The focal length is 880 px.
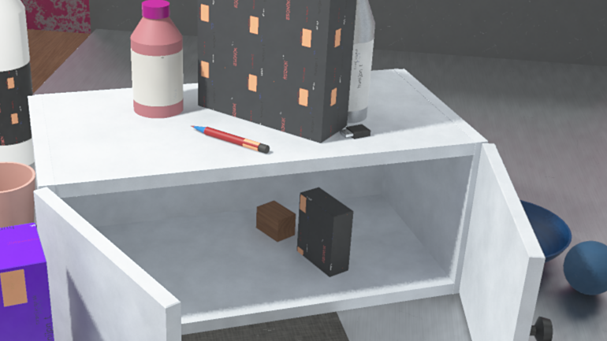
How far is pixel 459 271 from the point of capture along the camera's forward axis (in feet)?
3.472

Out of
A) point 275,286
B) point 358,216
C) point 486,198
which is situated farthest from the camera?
point 358,216

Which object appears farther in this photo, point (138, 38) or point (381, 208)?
point (381, 208)

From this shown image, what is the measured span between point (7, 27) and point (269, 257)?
0.490 m

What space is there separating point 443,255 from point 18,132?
0.639 metres

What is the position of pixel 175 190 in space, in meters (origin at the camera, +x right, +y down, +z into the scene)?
(-0.167, 0.026, 1.151)

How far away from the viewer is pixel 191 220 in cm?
116.5

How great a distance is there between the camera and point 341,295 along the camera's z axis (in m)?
1.030

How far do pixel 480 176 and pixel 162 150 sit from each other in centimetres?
34.9

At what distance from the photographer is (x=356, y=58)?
975 mm

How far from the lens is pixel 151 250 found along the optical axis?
1.095 meters

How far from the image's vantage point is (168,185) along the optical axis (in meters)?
0.885

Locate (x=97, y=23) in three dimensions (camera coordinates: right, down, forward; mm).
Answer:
(-442, -316, 1888)

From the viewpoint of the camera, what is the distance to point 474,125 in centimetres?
152.9

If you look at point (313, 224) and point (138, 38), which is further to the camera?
point (313, 224)

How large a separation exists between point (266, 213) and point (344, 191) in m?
0.151

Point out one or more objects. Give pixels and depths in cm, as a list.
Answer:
- pen (233, 138): 94.1 cm
- bottle (157, 63): 96.6 cm
- block (275, 220): 111.8 cm
- ball (591, 268): 104.9 cm

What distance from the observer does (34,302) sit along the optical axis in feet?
2.457
